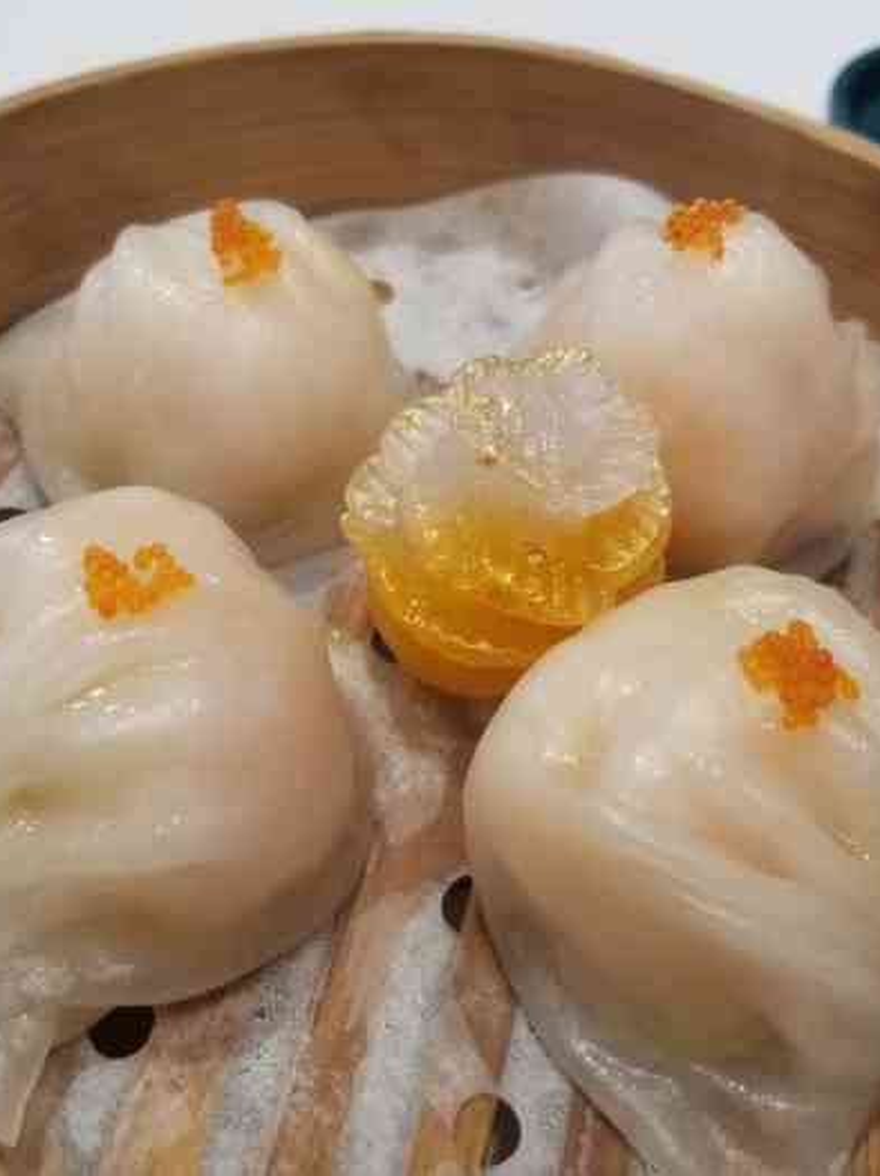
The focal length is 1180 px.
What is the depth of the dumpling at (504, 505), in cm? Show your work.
Opposite edges: (370, 619), (649, 419)
Physical size: about 4.0 cm
Apparent size = sqrt((649 - 370)^2 + (619 - 419)^2) = 343 px
Distance = focal length * physical size / apparent size = 1180 * 4.0 / 343 = 13.8 cm
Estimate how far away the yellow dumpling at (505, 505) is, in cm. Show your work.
Opposite edges: (372, 623), (652, 422)
Physical size: about 4.0 cm
Apparent size = sqrt((652 - 372)^2 + (623 - 422)^2) = 345 px
Distance = focal length * physical size / apparent size = 1180 * 4.0 / 345 = 13.7 cm
